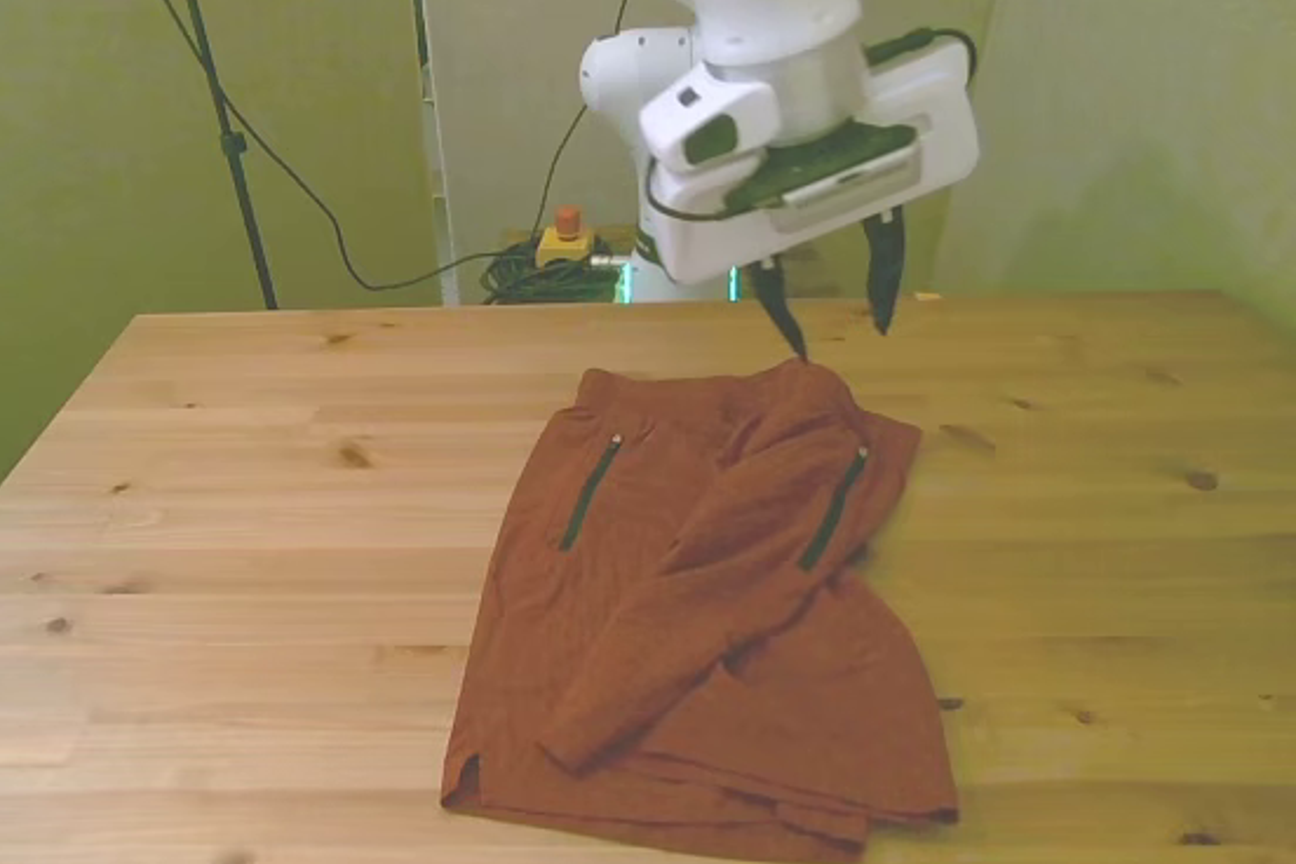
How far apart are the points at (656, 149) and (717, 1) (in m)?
0.080
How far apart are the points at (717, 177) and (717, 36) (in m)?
0.076
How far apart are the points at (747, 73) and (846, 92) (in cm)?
5.6
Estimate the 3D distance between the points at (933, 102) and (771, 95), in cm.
10.6
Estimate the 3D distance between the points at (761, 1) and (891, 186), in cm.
14.9
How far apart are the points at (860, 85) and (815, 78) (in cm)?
3.9
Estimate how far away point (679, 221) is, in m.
0.543
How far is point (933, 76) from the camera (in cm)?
51.2
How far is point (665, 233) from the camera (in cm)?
54.2
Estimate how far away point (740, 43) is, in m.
0.474
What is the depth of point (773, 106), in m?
0.487
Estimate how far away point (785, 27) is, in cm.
46.5
